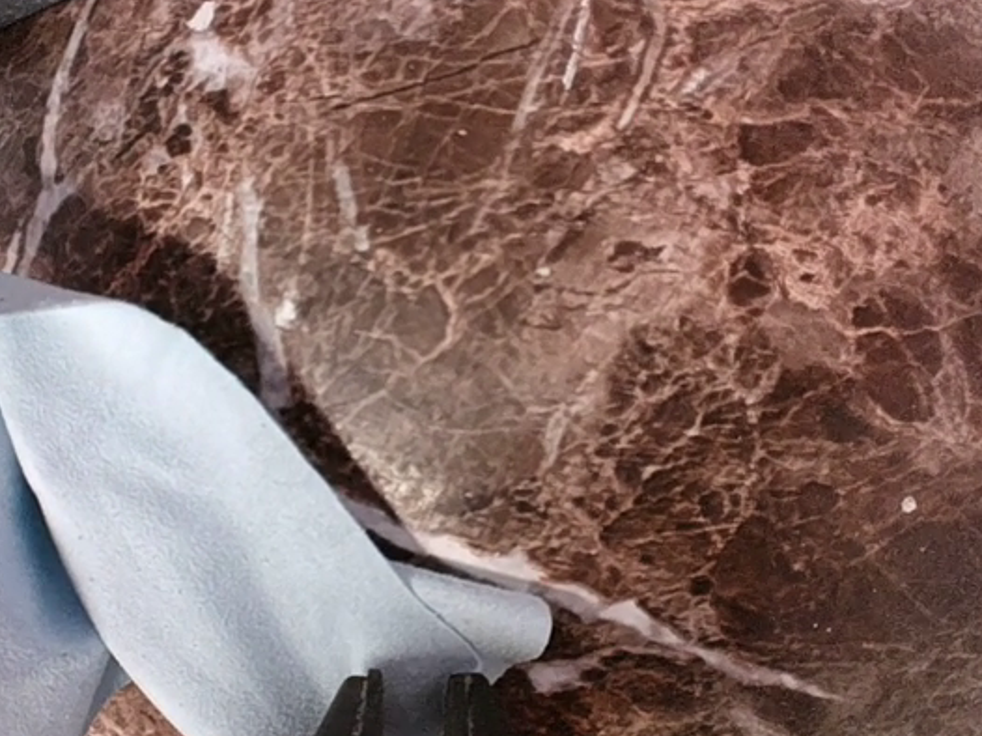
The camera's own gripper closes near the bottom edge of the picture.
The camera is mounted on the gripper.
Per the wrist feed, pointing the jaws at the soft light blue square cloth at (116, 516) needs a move up.
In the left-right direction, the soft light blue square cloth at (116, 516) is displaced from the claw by 1.8 in to the left.
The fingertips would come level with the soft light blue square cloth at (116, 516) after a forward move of 0.4 in.
